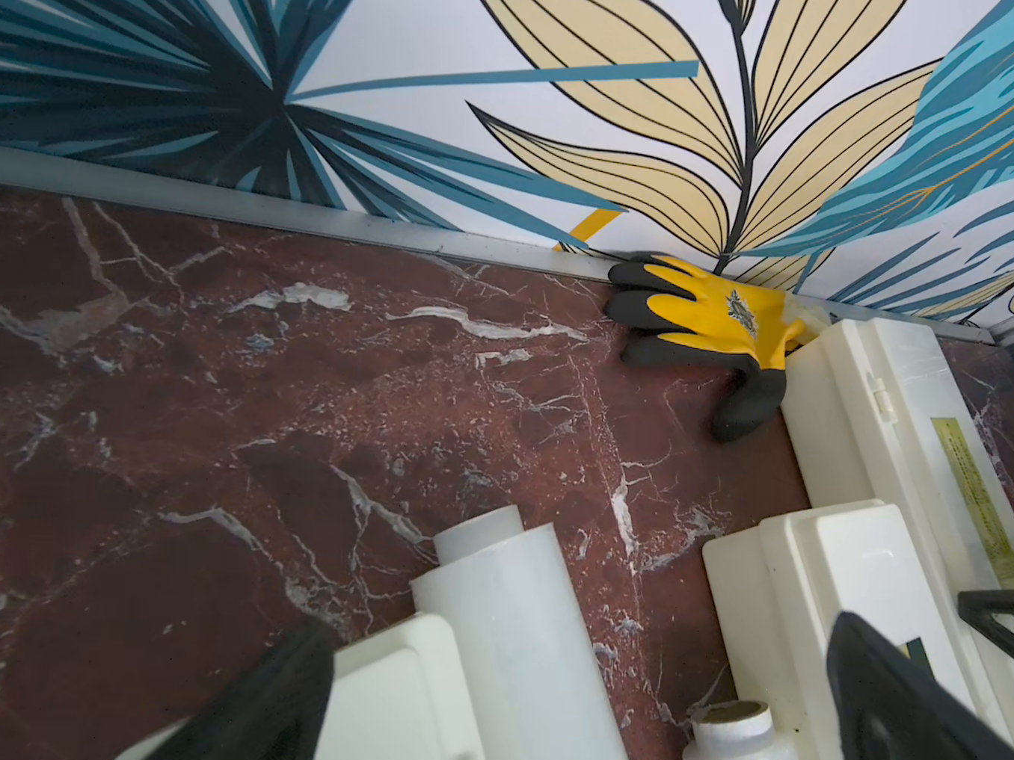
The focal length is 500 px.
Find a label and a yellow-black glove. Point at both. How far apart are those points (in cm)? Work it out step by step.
Label: at (976, 491), depth: about 32.7 cm
Yellow-black glove: at (707, 320), depth: about 38.4 cm
Gap across the image: about 19.4 cm
Depth gap = 38.4 - 32.7 = 5.7 cm
Distance = sqrt(gap across the image^2 + depth gap^2) = sqrt(19.4^2 + 5.7^2) = 20.2 cm
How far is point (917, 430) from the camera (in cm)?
32.4
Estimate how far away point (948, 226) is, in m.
0.475
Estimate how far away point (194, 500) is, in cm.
21.7
